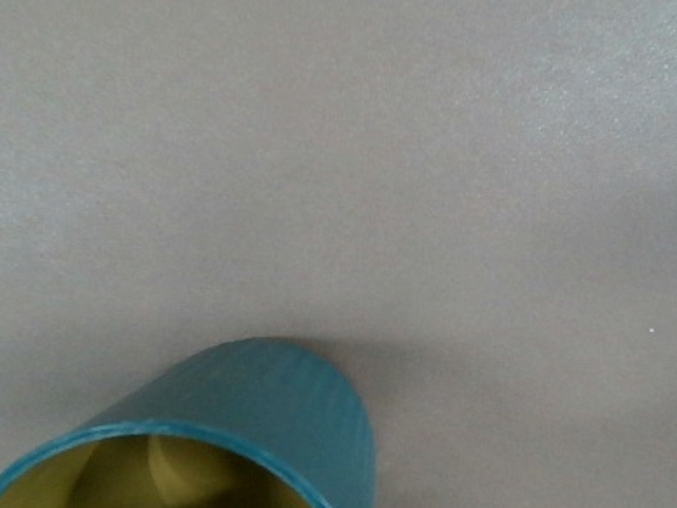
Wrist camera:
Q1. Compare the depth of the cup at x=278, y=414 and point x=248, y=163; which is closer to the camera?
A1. The cup at x=278, y=414

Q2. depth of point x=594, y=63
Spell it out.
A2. Two hundred two millimetres

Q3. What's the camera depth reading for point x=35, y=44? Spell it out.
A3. Two hundred eighteen millimetres

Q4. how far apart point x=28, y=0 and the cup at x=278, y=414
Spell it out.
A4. One hundred fifty-three millimetres

